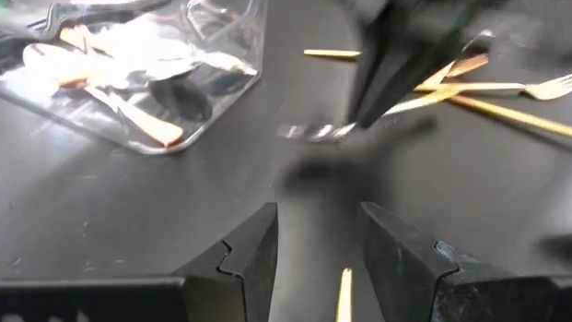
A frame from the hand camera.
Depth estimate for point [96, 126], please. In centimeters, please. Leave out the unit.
23.1
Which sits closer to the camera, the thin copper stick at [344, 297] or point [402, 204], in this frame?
thin copper stick at [344, 297]
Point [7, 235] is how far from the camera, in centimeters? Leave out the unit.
16.7
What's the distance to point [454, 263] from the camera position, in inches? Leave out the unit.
2.4
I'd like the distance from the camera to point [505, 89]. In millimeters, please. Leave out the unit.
287
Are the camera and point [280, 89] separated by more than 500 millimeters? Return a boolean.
false
